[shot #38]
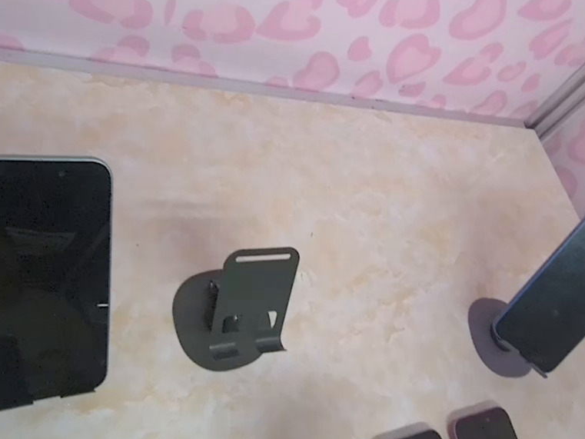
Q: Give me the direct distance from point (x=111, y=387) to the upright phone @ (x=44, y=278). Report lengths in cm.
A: 10.9
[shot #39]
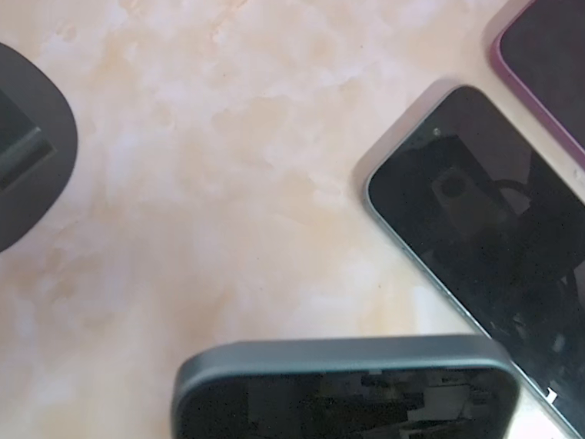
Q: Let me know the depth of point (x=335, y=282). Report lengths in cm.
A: 21.6
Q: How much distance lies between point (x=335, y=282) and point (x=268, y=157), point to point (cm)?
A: 5.7
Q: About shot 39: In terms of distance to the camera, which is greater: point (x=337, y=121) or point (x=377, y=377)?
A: point (x=337, y=121)
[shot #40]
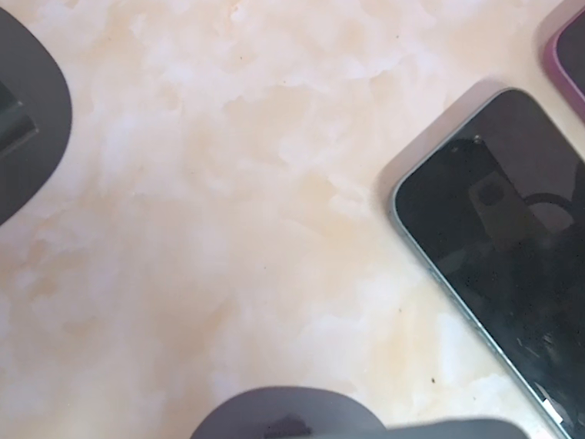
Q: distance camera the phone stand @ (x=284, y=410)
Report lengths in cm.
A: 18.3
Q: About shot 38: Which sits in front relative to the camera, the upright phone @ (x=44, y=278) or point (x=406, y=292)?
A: upright phone @ (x=44, y=278)
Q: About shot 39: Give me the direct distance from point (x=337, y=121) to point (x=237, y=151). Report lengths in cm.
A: 4.5
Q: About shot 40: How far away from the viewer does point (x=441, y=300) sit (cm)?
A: 19.3
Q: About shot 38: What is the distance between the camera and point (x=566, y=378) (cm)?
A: 56.0
